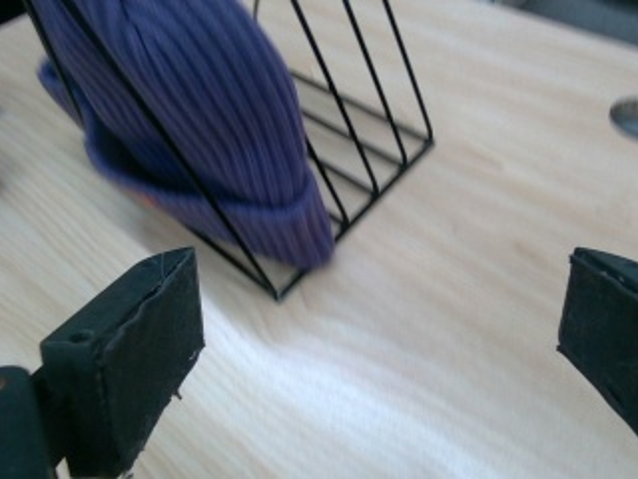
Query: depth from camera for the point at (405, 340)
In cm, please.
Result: ~22.2 cm.
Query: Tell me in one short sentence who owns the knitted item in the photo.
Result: I can't tell who owns it from the photo.
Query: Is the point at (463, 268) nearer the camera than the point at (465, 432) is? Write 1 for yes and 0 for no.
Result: 0
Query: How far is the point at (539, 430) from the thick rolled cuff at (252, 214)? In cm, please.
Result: ~16.9 cm.
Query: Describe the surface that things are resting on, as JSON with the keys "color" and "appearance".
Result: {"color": "light beige", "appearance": "wood grain"}
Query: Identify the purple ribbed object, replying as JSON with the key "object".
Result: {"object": "knit beanie"}
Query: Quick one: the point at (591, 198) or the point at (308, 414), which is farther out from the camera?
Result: The point at (591, 198).
